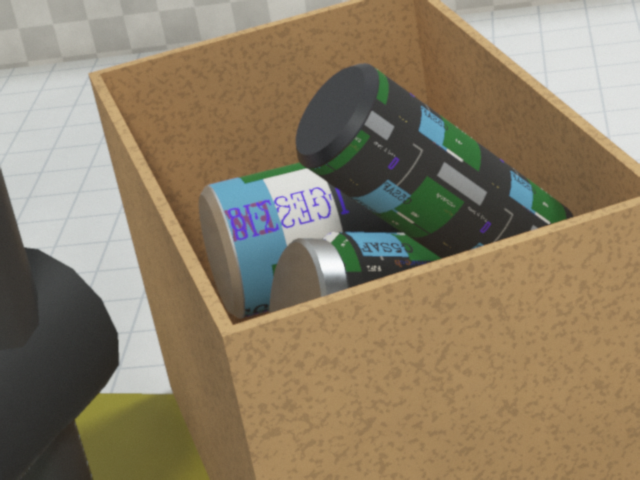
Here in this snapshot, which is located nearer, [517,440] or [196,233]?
[517,440]

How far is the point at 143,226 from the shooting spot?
795 mm

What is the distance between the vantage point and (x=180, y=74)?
85.9 centimetres

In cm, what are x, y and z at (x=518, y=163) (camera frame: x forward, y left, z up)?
(79.3, -10.4, 4.0)

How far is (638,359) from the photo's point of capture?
668 mm

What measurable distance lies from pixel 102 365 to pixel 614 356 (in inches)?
8.80

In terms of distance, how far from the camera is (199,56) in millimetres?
858

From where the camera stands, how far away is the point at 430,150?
2.136ft

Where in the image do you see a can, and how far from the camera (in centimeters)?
(416, 166), 64.9 centimeters

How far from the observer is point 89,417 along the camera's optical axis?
944mm

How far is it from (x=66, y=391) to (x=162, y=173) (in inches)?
10.94

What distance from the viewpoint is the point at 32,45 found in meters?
1.454

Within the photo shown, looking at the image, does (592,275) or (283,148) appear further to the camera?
(283,148)

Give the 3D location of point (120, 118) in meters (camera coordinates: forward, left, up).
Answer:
(0.788, 0.104, 0.063)

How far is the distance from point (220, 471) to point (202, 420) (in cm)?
3.0

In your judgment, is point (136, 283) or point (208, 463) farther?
point (136, 283)

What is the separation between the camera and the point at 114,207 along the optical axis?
118.5 centimetres

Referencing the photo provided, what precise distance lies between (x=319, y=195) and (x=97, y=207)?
43.5cm
